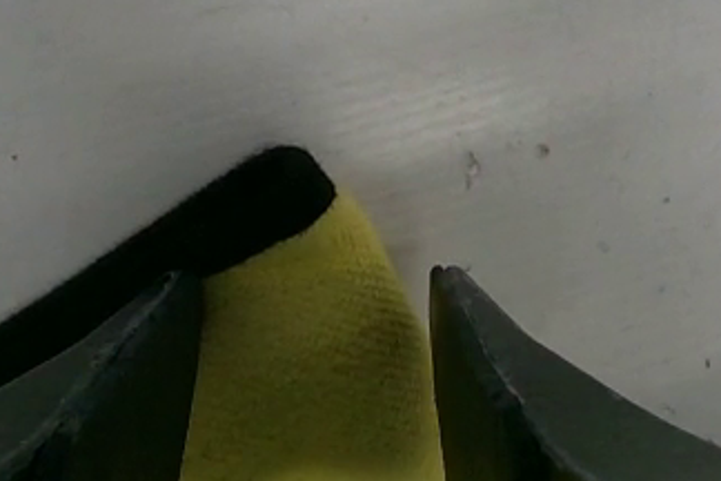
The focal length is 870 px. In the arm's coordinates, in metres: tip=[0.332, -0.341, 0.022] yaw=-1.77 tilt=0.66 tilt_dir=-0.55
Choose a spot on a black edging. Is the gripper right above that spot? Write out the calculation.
Black edging: pixel (272, 197)
Going straight down, the gripper lands at: (309, 268)
Error right in the picture ≈ -0.006 m
Error up in the picture ≈ 0.013 m
Picture right, in the arm's axes = (cos(yaw), sin(yaw)) = (cos(-1.77), sin(-1.77)) = (-0.198, -0.980)
Picture up, in the arm's axes = (-sin(yaw), cos(yaw)) = (0.980, -0.198)
Move = error right · picture right + error up · picture up = -0.006 · (-0.198, -0.980) + 0.013 · (0.980, -0.198) = (0.014, 0.003) m
New position = tip + move = (0.332, -0.341) + (0.014, 0.003) = (0.346, -0.338) m
Distance to move = √(0.014² + 0.003²) = 0.014 m
Lined up (within 0.02 m)? 0.014 < 0.02, so yes
